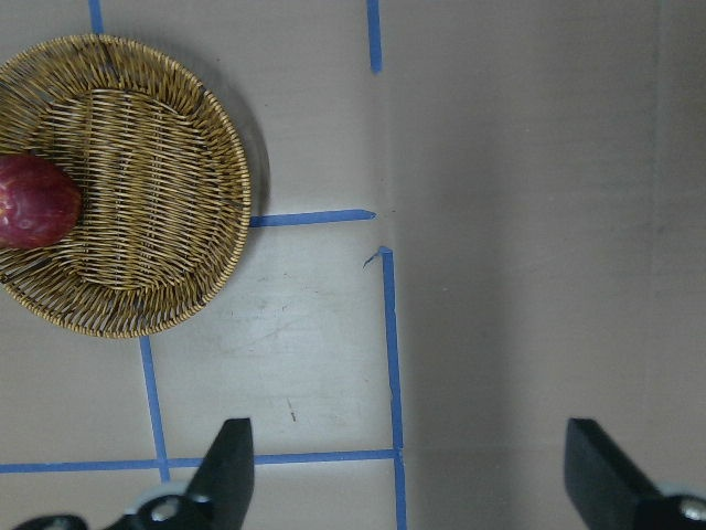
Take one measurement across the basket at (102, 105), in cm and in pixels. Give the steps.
Physical span ≈ 25.4 cm
Edge pixels: (125, 39), (125, 337)
Span in pixels = 337 - 39 = 298 px
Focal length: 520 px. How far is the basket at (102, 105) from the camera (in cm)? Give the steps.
Depth = focal length × physical span / span in pixels = 520 × 25.4 / 298 = 44.3 cm
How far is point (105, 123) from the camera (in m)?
0.453
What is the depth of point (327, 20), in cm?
43.3
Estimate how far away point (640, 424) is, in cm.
51.0
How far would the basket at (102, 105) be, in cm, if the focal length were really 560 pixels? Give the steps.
Depth = focal length × physical span / span in pixels = 560 × 25.4 / 298 = 47.7 cm
